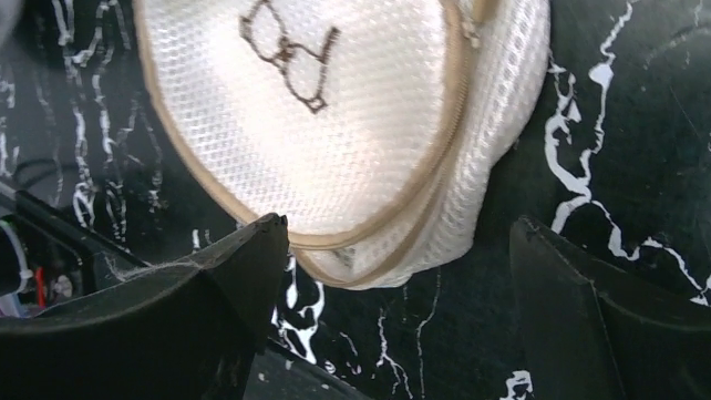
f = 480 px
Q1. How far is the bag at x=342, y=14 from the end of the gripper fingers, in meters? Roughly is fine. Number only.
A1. 0.08

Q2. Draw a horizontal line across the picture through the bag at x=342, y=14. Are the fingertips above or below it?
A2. below

